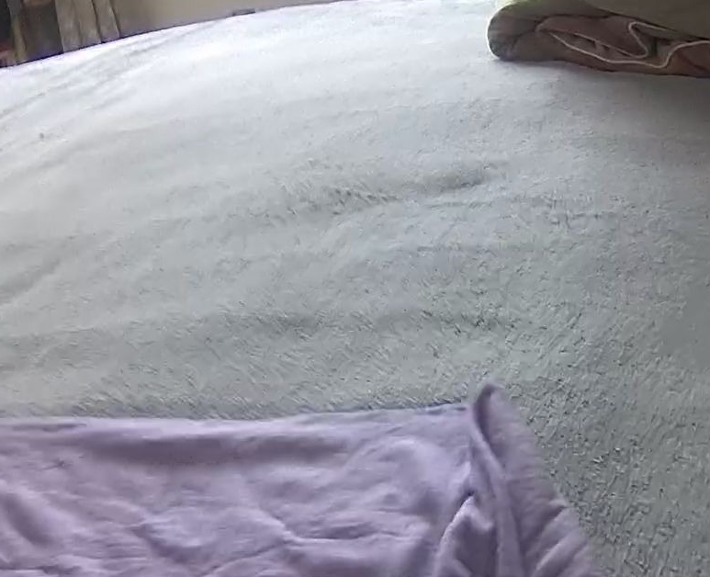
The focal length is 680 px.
> Find the depth of the spot at 438,331. [cm]
Around 26.9 cm
> Please tell me the depth of the spot at 28,501 as seen from the camera. [cm]
Around 22.3 cm
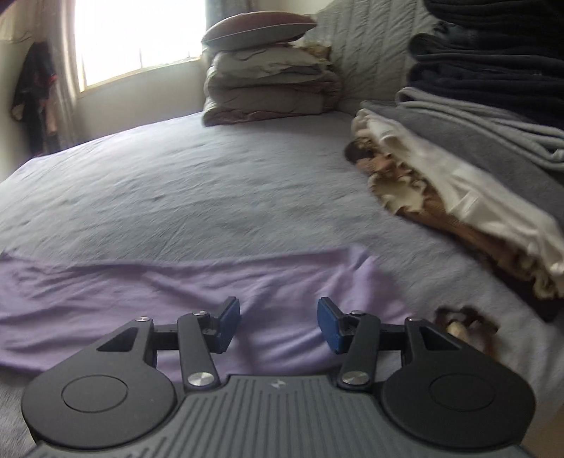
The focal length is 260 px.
> Find the depth of the spot at 478,247. [cm]
Around 18.3 cm
> Please tell me the depth of the spot at 81,74 as seen from the camera. [cm]
Around 172.5 cm
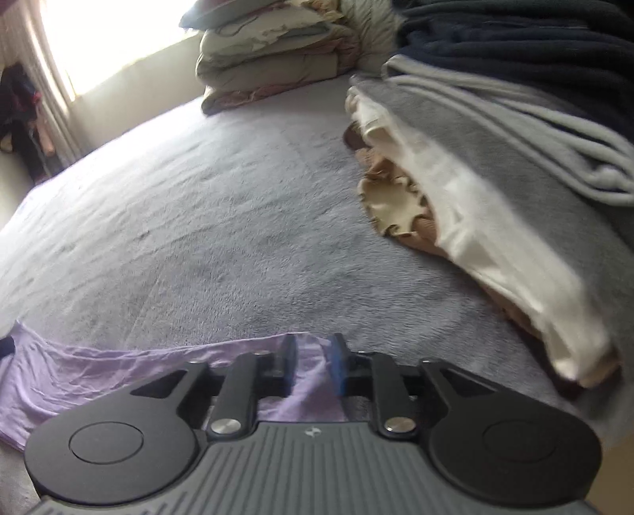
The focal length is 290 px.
> Find the depth of the spot at 550,158. [cm]
Around 9.9 cm
> Please tell me the depth of the spot at 466,258 as seen from the camera. [cm]
Around 15.2 cm
